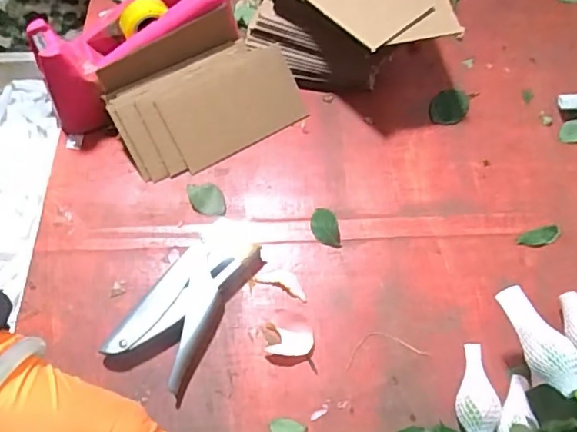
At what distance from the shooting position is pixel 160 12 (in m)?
0.518

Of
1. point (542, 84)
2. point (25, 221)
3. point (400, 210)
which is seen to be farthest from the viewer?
point (25, 221)

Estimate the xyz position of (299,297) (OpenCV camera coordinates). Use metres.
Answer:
(0.010, 0.072, 0.486)

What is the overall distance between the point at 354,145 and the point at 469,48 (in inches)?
7.25

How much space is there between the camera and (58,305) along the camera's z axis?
48.6 cm

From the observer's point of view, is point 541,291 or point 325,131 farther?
point 325,131

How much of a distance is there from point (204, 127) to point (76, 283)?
188 mm

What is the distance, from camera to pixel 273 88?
0.562 m

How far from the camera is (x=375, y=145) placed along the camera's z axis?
554 millimetres

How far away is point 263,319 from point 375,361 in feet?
0.334

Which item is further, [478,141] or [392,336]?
[478,141]

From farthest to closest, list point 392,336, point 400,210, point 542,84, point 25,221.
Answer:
point 25,221, point 542,84, point 400,210, point 392,336

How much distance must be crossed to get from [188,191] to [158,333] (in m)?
0.140

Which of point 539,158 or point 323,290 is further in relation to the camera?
point 539,158

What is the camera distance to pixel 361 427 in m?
0.440

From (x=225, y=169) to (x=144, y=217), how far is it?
3.60 inches

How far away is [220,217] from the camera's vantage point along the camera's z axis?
0.518 m

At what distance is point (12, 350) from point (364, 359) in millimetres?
279

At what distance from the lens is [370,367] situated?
1.512 feet

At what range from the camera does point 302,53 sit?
0.563 m

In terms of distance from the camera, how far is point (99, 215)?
52.6 cm

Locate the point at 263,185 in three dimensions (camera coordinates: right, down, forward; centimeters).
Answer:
(-2.4, -3.0, 53.5)

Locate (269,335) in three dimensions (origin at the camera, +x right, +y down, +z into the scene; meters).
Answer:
(-0.016, 0.103, 0.470)
